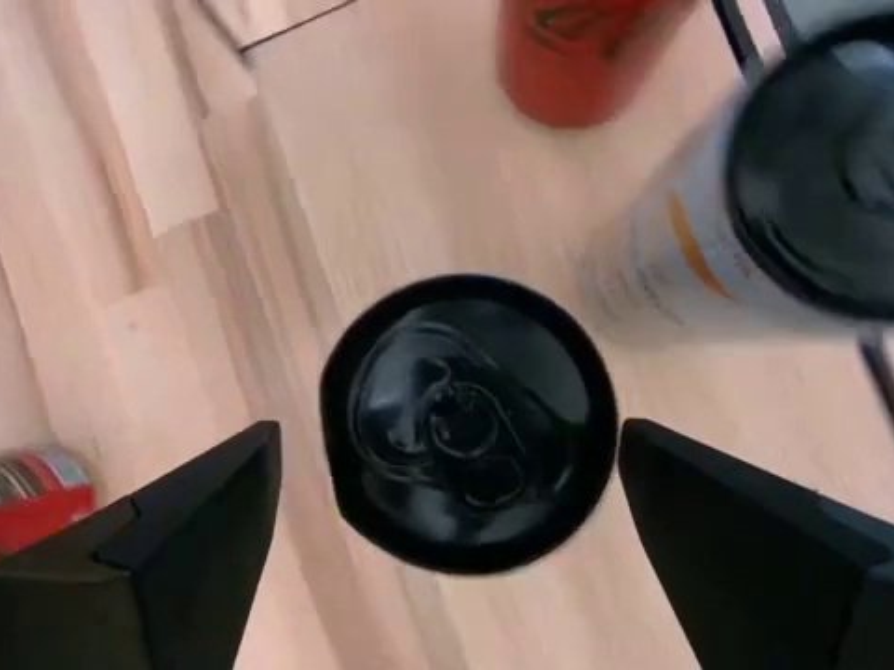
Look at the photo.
- Which is safer from a crop that removes the top part of the photo, the white-and-orange can at 874,159 or the black-topped can at 468,423?
A. the black-topped can
B. the white-and-orange can
- A
- Hit the white-and-orange can at 874,159 from its right side, as seen in the image: would it move toward the picture's middle?
A. yes
B. no
- A
- Which side of the black-topped can at 468,423 is the white-and-orange can at 874,159 not on, left or right?
A. left
B. right
- A
- A scanner reads this picture one horizontal line at a time, beginning with the bottom line. Which of the white-and-orange can at 874,159 or the black-topped can at 468,423 does it reach first?
A. the black-topped can
B. the white-and-orange can
- A
